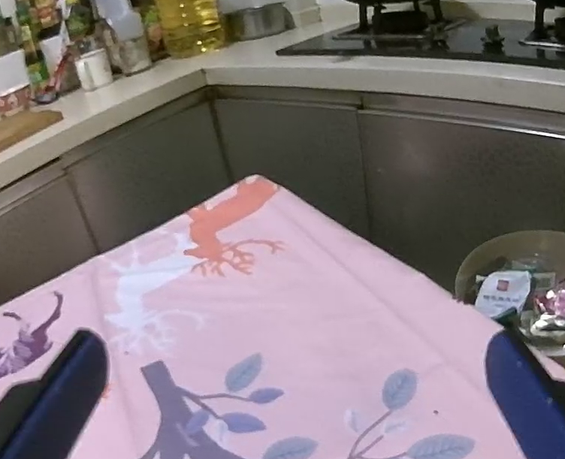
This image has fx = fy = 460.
(1) Could you figure out which of the spot at pixel 218,46 and the spot at pixel 310,429 is farther away?
Solution: the spot at pixel 218,46
(2) The pink cloth-covered table seen at 288,414 is how far from the camera? Answer not visible if you can't see it.
Solution: 34.6 cm
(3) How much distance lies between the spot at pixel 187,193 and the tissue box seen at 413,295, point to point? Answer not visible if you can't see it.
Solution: not visible
